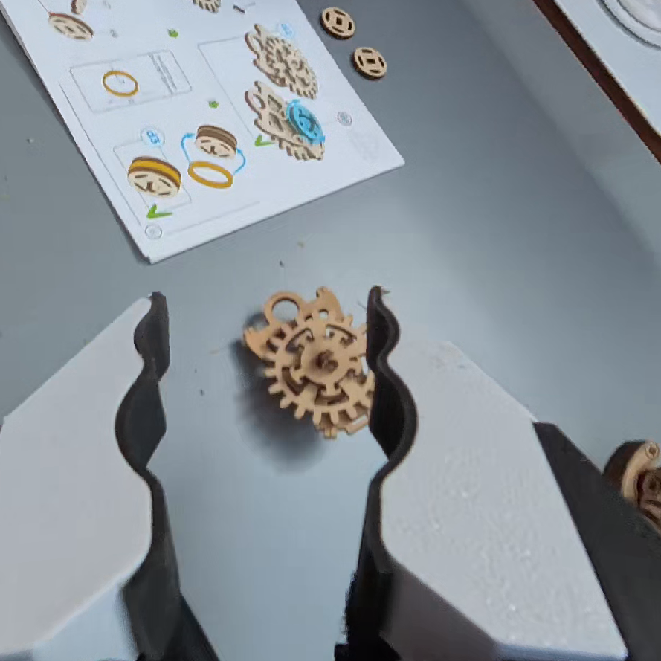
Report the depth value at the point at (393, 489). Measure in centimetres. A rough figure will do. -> The camera is 8 cm from the point at (393, 489).
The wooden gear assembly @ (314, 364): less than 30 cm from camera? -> yes
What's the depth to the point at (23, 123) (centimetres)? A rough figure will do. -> That's 22 cm.
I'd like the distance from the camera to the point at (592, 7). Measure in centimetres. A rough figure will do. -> Estimated at 43 cm.
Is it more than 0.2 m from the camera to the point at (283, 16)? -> yes
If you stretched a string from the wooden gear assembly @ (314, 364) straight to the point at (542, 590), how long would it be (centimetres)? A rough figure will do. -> approx 14 cm
